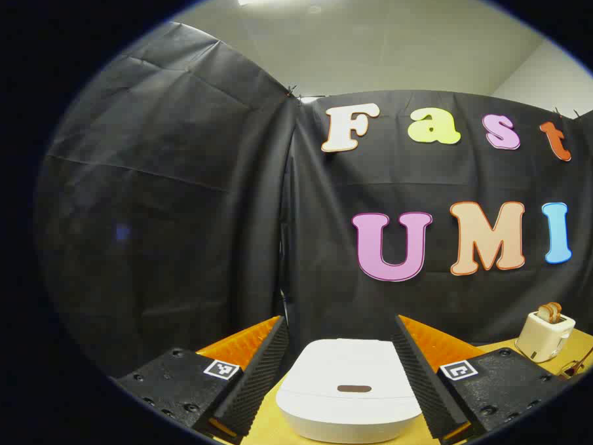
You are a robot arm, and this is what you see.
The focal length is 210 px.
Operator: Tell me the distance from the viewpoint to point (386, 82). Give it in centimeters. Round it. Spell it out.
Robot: One hundred two centimetres.
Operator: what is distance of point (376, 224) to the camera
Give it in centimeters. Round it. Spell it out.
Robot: Seventy-seven centimetres.
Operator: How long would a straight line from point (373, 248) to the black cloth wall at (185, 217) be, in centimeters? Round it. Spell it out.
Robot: Sixty-six centimetres.
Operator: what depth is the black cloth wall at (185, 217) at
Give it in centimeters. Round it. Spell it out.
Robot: Fifty-one centimetres.
